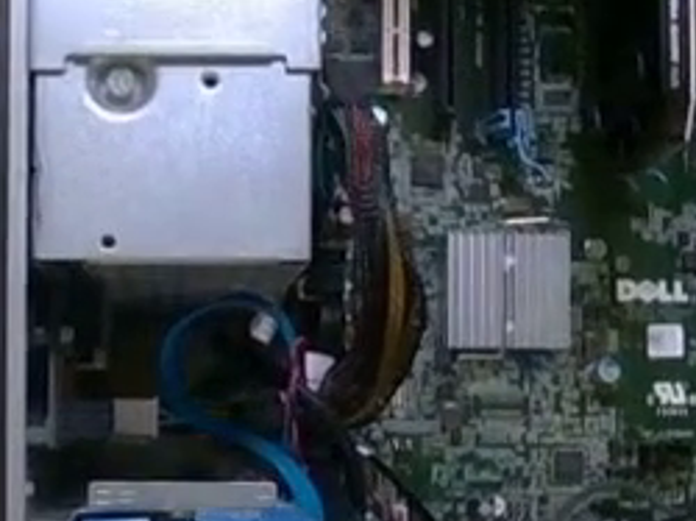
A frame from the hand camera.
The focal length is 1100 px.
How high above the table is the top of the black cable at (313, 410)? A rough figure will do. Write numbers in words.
Ninety-seven millimetres
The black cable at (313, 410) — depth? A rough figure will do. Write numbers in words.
Three hundred thirteen millimetres
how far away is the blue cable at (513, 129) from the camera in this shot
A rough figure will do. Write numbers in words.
Three hundred eighty millimetres
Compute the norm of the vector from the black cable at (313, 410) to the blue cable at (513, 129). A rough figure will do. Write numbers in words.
One hundred forty-one millimetres
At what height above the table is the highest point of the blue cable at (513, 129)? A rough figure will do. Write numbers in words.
Thirty-three millimetres
